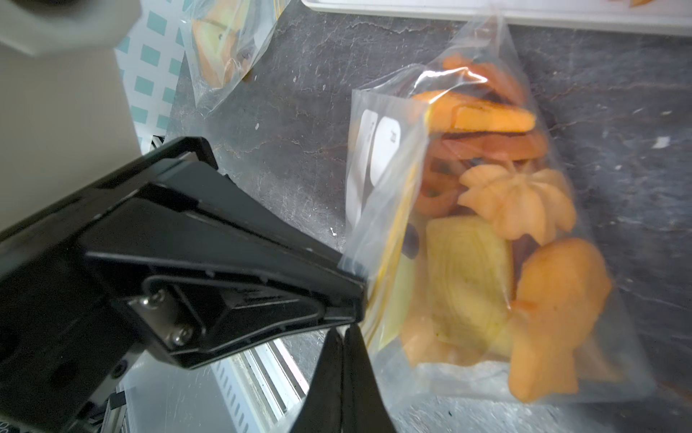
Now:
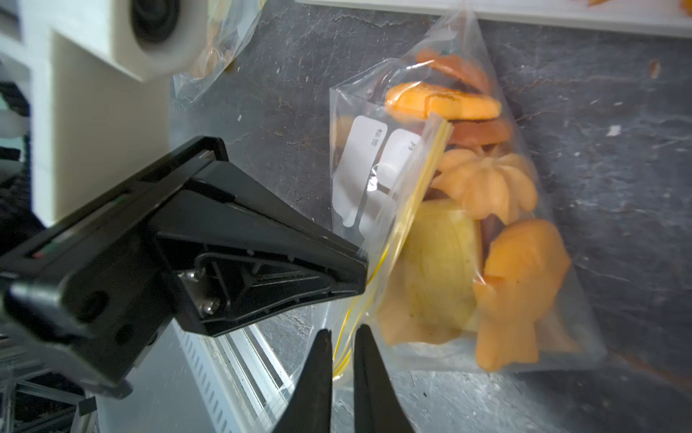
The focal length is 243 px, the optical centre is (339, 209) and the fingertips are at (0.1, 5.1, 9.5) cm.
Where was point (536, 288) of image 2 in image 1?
[574, 314]
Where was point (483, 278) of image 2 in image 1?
[513, 302]
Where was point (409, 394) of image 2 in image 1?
[433, 412]
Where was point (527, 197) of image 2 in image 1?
[565, 216]
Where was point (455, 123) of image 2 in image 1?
[483, 136]
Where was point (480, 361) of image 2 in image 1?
[514, 390]
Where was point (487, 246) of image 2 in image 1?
[519, 267]
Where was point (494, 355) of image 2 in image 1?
[530, 384]
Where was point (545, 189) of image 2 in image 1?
[582, 205]
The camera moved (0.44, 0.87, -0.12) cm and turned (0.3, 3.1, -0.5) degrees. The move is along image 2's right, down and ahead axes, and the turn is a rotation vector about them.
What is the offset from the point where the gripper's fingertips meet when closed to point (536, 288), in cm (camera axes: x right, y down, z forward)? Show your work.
In image 1: (574, 314)
Lens distortion: small
With the camera's turn undone = (574, 314) rotated by (-0.3, -3.1, 0.5) degrees = (549, 312)
Shift in y = 312 - 288 = 24 px
Pixels from centre = 312 - 209 = 103 px
Depth = (focal length × move down - pixels from centre × move ahead) / shift = (243 × 0.87 - 103 × (-0.12)) / 24 = (211.41 - (-12.36)) / 24 = 223.77 / 24 = 9.3 cm
Right of the camera ≈ 7.5 cm
Down from the camera ≈ 2.8 cm
Offset = (right, down, depth) - fingertips = (7.5, 2.8, 9.3) - (0.1, 5.1, 9.5) = (7.4, -2.3, -0.2) cm
Between the fingers? no
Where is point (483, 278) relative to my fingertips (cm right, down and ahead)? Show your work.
In image 1: (513, 302)
Lens distortion: small
With the camera's turn undone = (513, 302) rotated by (-0.3, -3.1, 0.5) degrees = (493, 302)
Shift in y = 302 - 278 = 24 px
Pixels from centre = 302 - 209 = 93 px
Depth = (focal length × move down - pixels from centre × move ahead) / shift = (243 × 0.87 - 93 × (-0.12)) / 24 = (211.41 - (-11.16)) / 24 = 222.57 / 24 = 9.3 cm
Right of the camera ≈ 5.5 cm
Down from the camera ≈ 2.4 cm
Offset = (right, down, depth) - fingertips = (5.5, 2.4, 9.3) - (0.1, 5.1, 9.5) = (5.4, -2.7, -0.2) cm
Between the fingers? no
